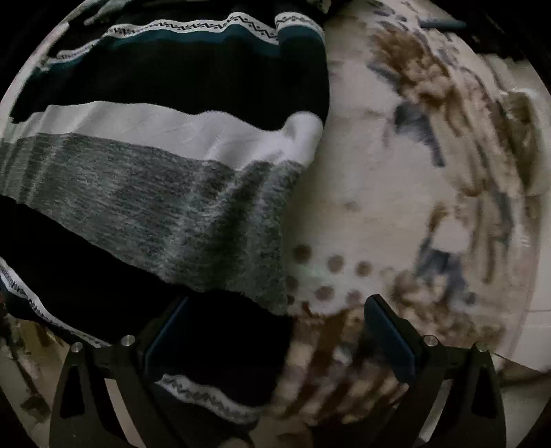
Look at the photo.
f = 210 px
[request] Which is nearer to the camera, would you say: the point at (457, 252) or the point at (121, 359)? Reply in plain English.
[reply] The point at (121, 359), by the look of it.
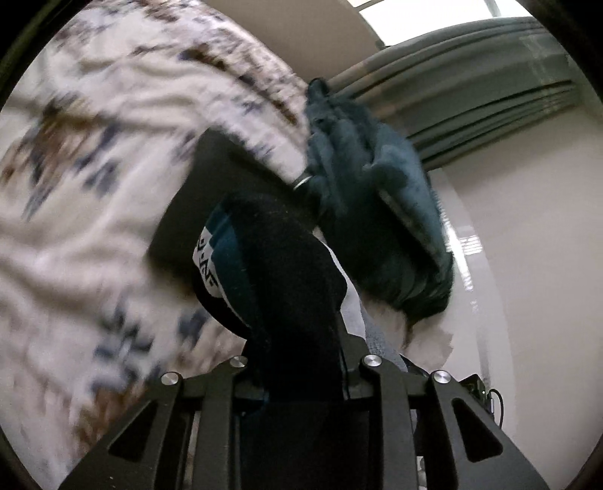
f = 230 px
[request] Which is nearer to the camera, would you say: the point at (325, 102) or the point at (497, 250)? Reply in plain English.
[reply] The point at (325, 102), by the look of it.
